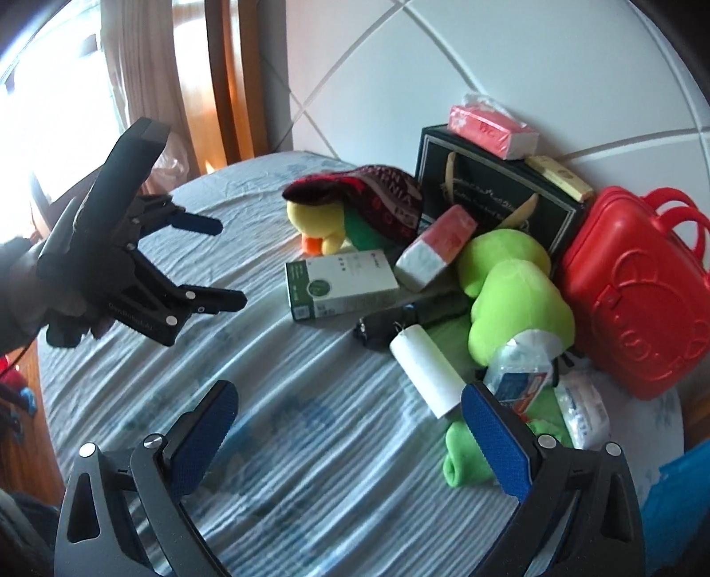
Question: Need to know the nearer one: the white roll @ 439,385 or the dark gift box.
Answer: white roll

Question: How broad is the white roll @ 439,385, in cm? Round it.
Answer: 4

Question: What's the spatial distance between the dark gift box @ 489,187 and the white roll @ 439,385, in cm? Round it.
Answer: 30

